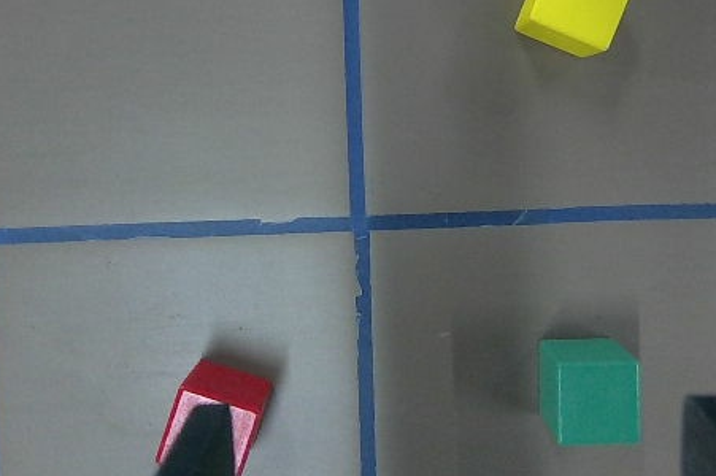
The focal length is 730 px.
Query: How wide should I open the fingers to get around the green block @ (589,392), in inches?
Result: about 2.5 inches
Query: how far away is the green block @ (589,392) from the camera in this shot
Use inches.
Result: about 17.0 inches
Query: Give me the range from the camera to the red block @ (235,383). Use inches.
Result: about 18.1 inches
